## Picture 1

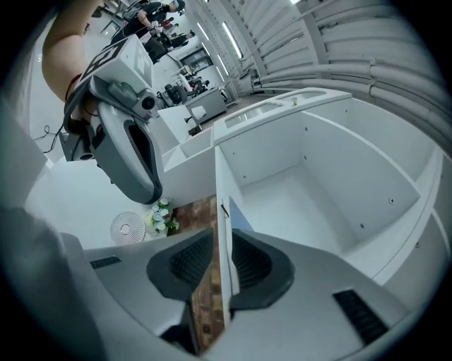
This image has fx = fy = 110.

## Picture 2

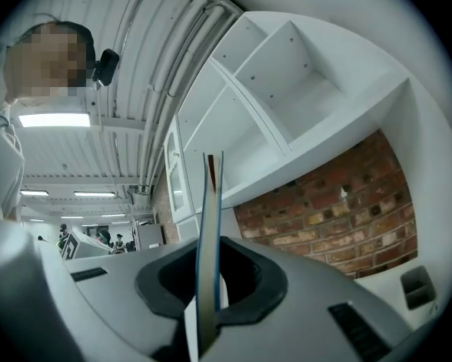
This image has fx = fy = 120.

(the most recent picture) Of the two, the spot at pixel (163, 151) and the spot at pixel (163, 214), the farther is the spot at pixel (163, 214).
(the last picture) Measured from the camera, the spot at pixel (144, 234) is 196 centimeters away.
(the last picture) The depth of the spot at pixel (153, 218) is 284 centimeters.
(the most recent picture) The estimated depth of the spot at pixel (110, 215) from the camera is 319 centimeters.
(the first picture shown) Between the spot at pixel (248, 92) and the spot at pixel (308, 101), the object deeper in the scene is the spot at pixel (248, 92).
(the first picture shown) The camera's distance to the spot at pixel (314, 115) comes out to 24 centimeters.
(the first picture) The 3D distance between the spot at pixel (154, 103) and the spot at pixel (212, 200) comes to 56 centimeters.
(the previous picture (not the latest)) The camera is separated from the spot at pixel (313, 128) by 26 centimeters.
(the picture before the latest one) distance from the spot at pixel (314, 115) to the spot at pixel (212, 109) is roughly 246 centimeters
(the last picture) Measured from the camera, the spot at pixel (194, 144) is 55 centimeters away.
